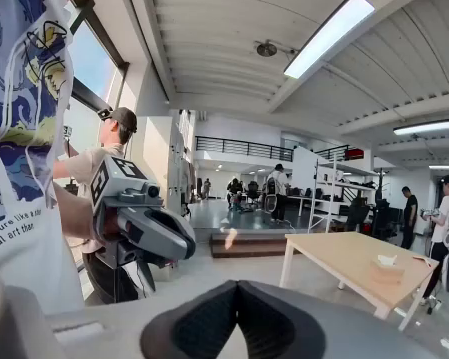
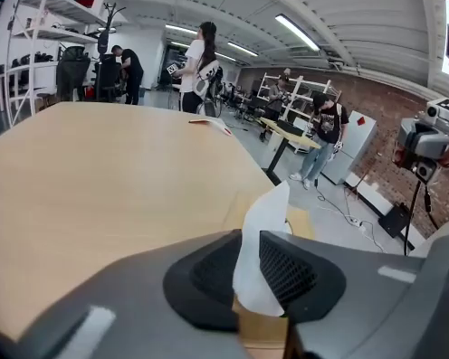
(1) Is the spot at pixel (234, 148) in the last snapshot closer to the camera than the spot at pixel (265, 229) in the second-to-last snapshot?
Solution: yep
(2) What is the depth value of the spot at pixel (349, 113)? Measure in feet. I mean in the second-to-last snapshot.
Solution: 6.6 ft
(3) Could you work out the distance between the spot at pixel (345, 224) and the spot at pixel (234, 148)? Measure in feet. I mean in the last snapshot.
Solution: 5.5 ft
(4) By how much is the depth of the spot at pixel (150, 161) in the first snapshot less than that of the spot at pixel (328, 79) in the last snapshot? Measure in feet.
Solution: 2.7 ft
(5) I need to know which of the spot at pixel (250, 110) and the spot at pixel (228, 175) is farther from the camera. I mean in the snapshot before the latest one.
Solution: the spot at pixel (228, 175)
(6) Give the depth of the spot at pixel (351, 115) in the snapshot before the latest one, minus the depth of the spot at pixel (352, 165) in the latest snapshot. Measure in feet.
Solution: 1.1 ft
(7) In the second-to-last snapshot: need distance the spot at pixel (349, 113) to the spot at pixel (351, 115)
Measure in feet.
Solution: 0.3 ft
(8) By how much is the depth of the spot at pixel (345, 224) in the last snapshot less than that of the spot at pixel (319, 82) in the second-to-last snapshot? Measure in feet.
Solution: 1.3 ft
